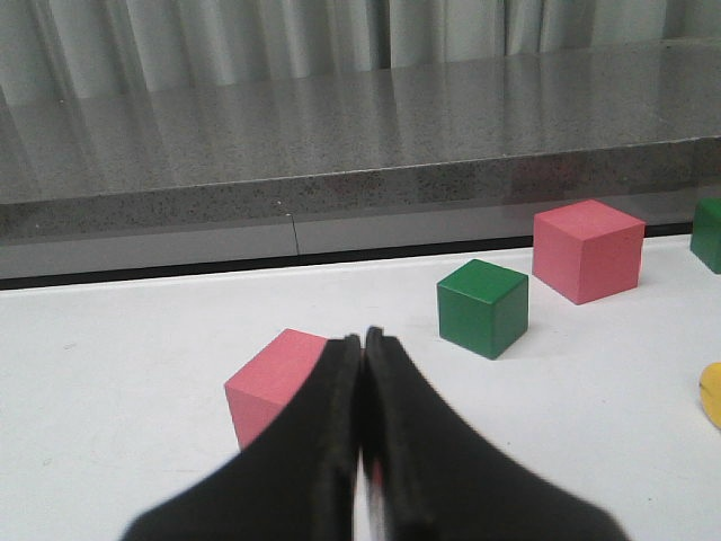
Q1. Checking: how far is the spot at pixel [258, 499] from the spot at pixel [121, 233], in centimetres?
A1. About 54.4 centimetres.

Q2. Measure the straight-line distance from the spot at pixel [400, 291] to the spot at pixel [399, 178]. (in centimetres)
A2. That's roughly 10.6 centimetres.

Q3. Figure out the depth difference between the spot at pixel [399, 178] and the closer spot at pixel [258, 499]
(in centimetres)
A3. It's 45.7 centimetres deeper.

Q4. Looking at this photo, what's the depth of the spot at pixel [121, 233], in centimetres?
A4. 55.5 centimetres from the camera.

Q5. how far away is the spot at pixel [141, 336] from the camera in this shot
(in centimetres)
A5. Around 48.1 centimetres.

